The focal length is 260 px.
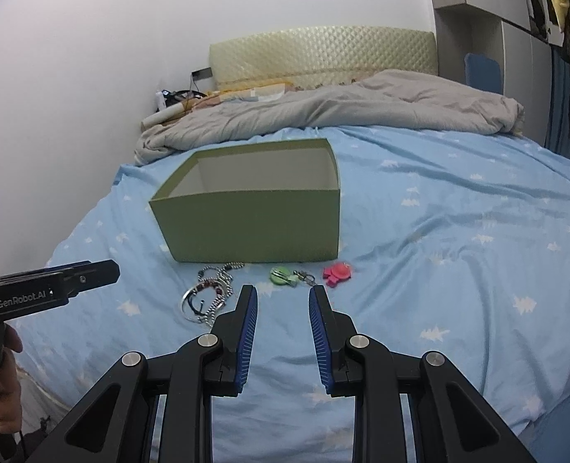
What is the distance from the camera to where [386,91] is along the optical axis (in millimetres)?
1055

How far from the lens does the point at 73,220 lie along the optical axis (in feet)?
2.983

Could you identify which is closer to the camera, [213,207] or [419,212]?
[213,207]

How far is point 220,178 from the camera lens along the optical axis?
461 mm

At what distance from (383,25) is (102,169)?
2179 mm

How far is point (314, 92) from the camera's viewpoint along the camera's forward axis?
1.191 m

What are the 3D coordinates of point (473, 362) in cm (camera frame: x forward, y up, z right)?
(17.6, -13.0, 18.8)

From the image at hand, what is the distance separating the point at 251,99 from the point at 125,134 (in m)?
0.835

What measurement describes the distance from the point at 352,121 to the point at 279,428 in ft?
2.721

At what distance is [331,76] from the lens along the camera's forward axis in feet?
5.231

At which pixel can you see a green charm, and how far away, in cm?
(282, 276), 30.6 cm

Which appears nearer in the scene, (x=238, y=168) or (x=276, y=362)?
(x=276, y=362)

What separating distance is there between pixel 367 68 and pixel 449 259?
70.33 inches

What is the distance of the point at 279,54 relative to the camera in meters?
1.529

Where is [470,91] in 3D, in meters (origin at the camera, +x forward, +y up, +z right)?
(0.791, 0.626, 0.848)

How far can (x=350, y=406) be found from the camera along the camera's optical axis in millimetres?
177

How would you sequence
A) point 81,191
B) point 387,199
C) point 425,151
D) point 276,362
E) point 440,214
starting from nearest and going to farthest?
point 276,362, point 440,214, point 387,199, point 425,151, point 81,191

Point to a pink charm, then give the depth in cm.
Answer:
(337, 273), 30.1 cm

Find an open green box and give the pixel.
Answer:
(257, 224)

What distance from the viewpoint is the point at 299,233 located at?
1.009 feet
